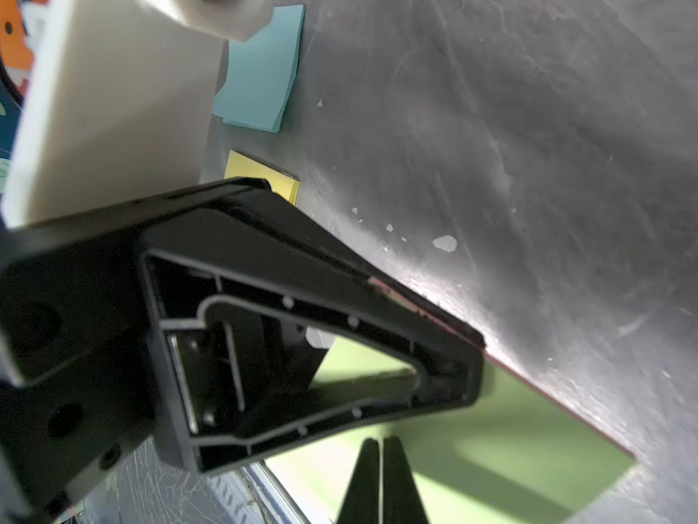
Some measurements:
Test item: indicate whether the green page near 511,465 is located left or right of the gripper.
Answer: right
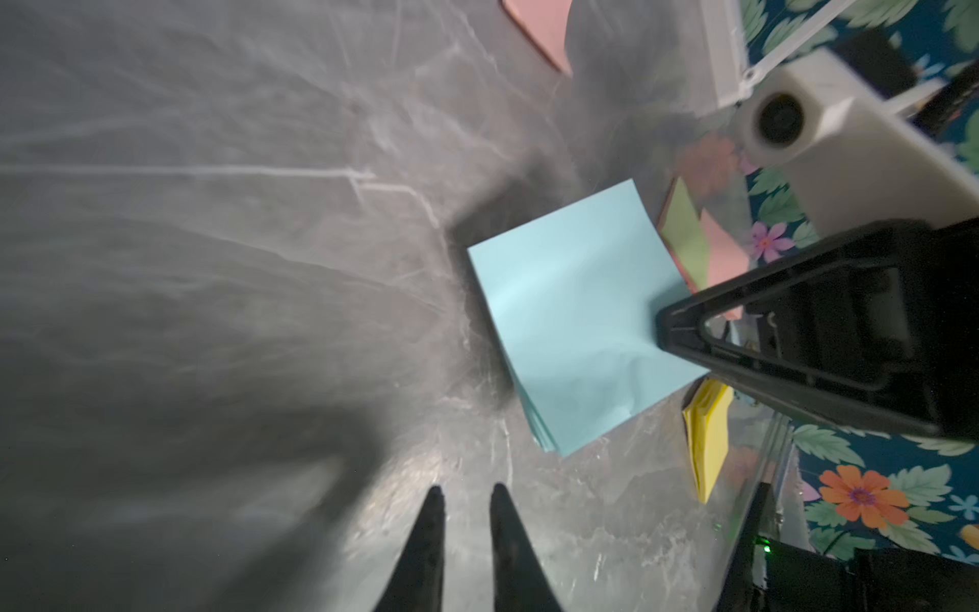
Test item: indicate whether the blue page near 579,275 is located left or right of the gripper.
Answer: right
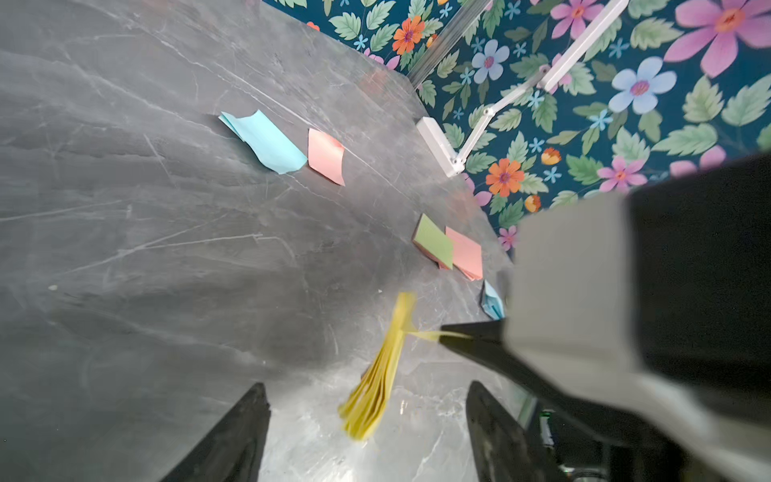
Test item: indicate whether the blue page near 279,154 is located left or right of the gripper.
Answer: left
